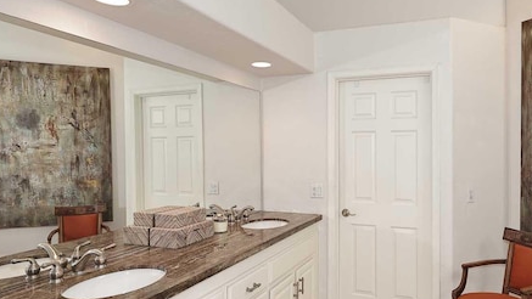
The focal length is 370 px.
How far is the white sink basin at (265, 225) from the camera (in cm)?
283.8
